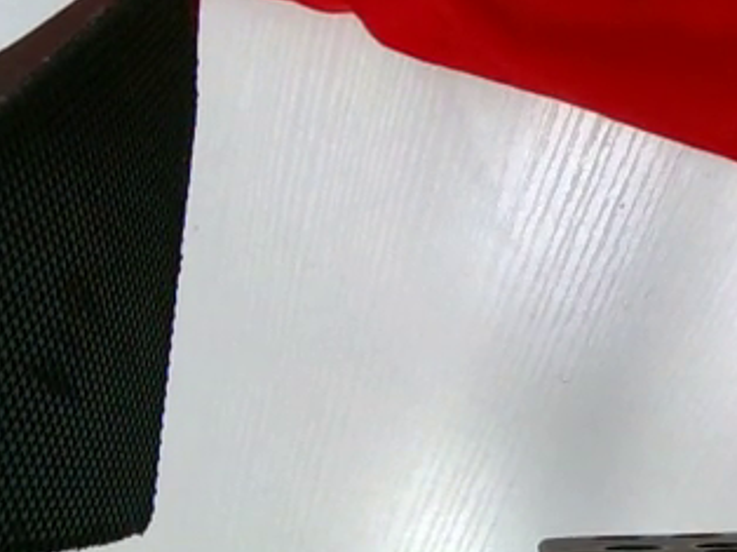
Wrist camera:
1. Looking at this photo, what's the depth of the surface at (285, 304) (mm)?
388mm
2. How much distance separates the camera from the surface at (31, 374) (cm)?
10cm
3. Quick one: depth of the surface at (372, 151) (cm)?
37cm
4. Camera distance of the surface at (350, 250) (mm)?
374mm
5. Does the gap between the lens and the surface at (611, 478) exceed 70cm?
No
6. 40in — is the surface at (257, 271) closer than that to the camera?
Yes
